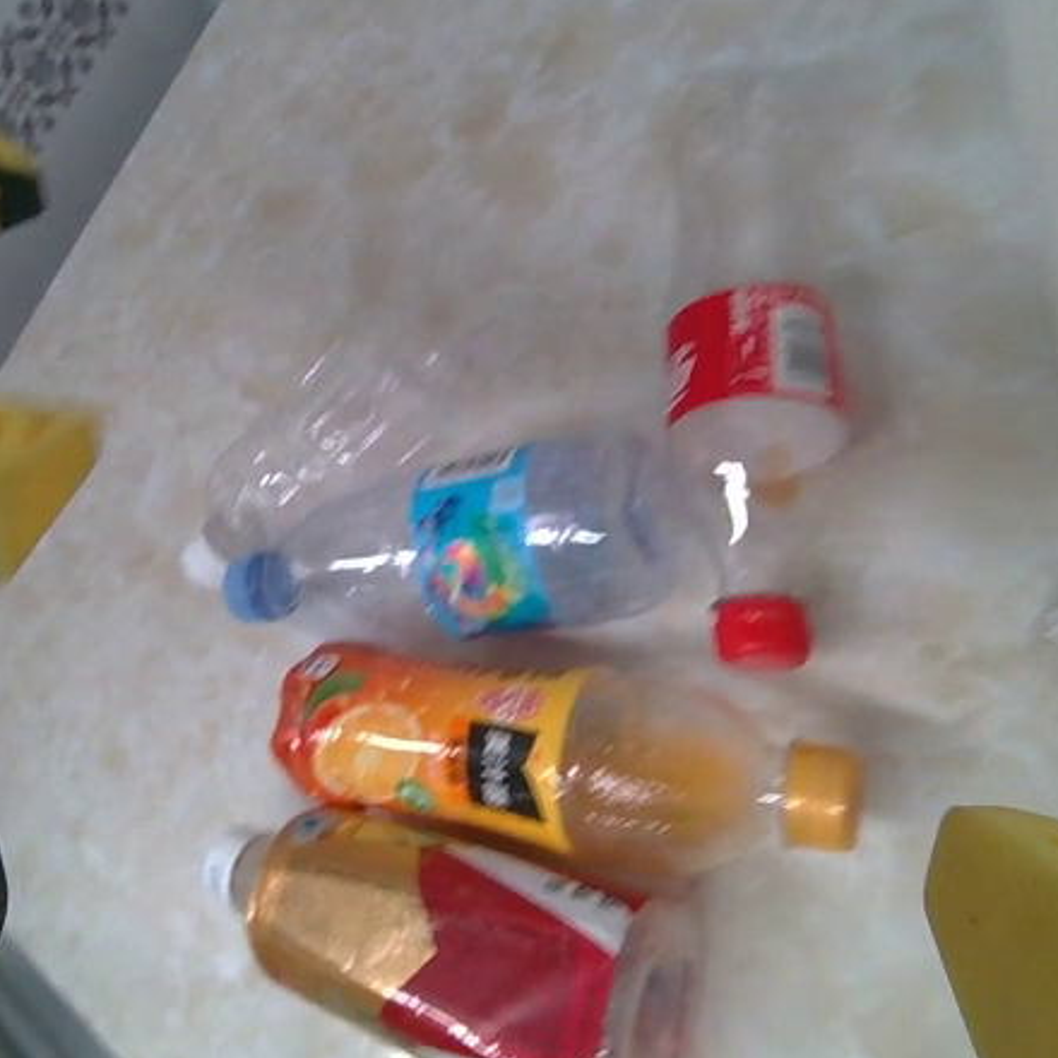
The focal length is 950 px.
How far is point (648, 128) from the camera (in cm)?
46.8
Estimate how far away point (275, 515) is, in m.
0.474
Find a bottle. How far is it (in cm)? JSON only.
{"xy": [462, 950], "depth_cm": 27.8}
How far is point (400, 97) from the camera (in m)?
0.589
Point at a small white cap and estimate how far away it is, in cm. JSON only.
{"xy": [232, 842], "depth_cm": 36.5}
